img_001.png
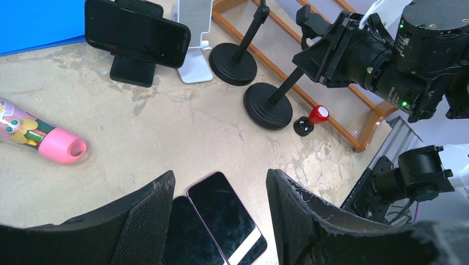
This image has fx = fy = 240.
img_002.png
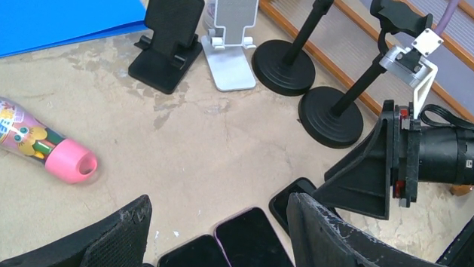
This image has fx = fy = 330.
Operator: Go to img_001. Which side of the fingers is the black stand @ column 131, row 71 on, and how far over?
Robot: left: 17.8 centimetres
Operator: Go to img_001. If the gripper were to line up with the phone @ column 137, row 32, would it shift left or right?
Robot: left
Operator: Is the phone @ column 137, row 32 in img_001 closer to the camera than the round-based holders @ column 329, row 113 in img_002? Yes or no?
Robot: yes
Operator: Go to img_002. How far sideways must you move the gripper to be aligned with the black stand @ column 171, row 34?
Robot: left: 8.6 centimetres
